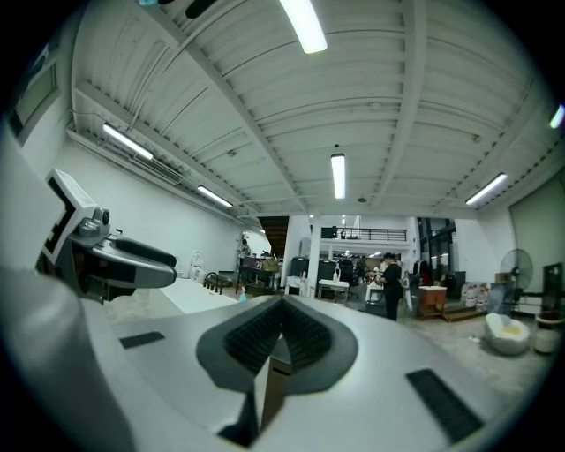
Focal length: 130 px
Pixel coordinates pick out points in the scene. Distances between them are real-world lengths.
Distance of the spot at [204, 246] relative to the spot at [290, 256]? Roughly is fine.
Answer:
Roughly 3.0 metres in a straight line.
Estimate the camera's range to the spot at [372, 156]. Roughly is fine.
Answer:
Estimated at 1.8 metres.
What's the range from the camera to the spot at [290, 256]? Roughly is fine.
Answer:
I'd say 4.2 metres.
How far off is the spot at [173, 287] from the spot at [192, 203]? Roughly is fine.
Answer:
Estimated: 3.3 metres.
Compute the depth of the spot at [207, 116] in camera coordinates. Roughly is fine.
Answer:
Roughly 1.4 metres from the viewpoint.
Which sits in front relative to the camera, the spot at [233, 251] or the spot at [192, 203]?
Answer:
It's the spot at [192, 203].
Which is closer to the camera if you compare the spot at [204, 246] and the spot at [173, 287]?
Answer:
The spot at [173, 287] sits closer.
What is the direct line distance between the spot at [372, 156] and the spot at [207, 116]? Roughly is fine.
Answer:
Close to 2.6 metres.
